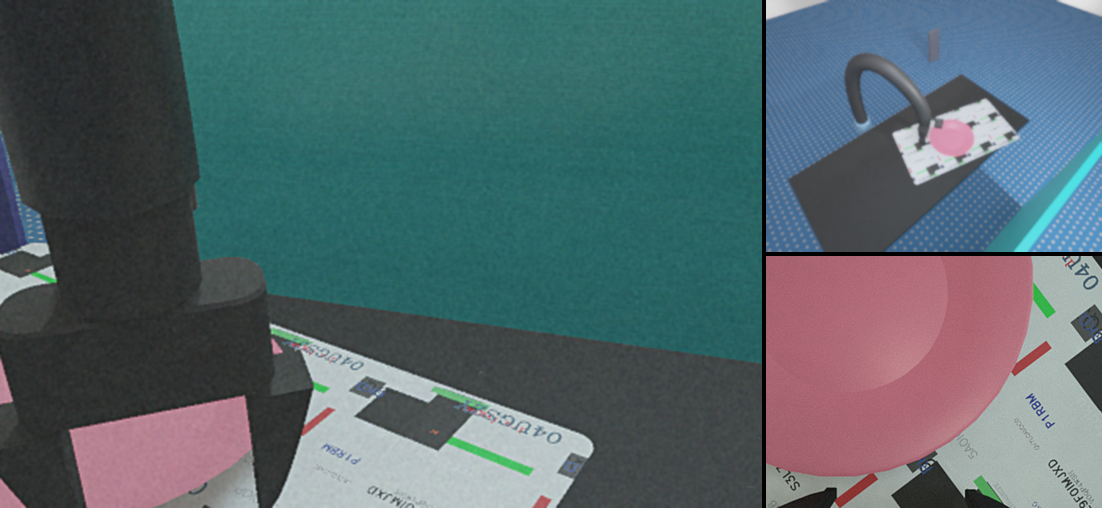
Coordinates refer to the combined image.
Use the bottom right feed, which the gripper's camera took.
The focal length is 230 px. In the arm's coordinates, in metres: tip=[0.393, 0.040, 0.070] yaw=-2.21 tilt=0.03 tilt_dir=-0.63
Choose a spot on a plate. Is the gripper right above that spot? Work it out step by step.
Plate: pixel (854, 354)
Going straight down, the gripper lands at: (902, 482)
Offset right in the picture ≈ -0.035 m
Offset up in the picture ≈ 0.092 m
Picture right, in the arm's axes = (cos(yaw), sin(yaw)) = (cos(-2.21), sin(-2.21)) = (-0.597, -0.803)
Picture up, in the arm's axes = (-sin(yaw), cos(yaw)) = (0.803, -0.597)
Move = offset right × picture right + offset up × picture up = -0.035 × (-0.597, -0.803) + 0.092 × (0.803, -0.597) = (0.095, -0.027) m
New position = tip + move = (0.393, 0.040) + (0.095, -0.027) = (0.488, 0.013) m
Length of the move = √(0.095² + (-0.027)²) = 0.099 m
Lined up (within 0.02 m)? 0.099 ≥ 0.02, so no
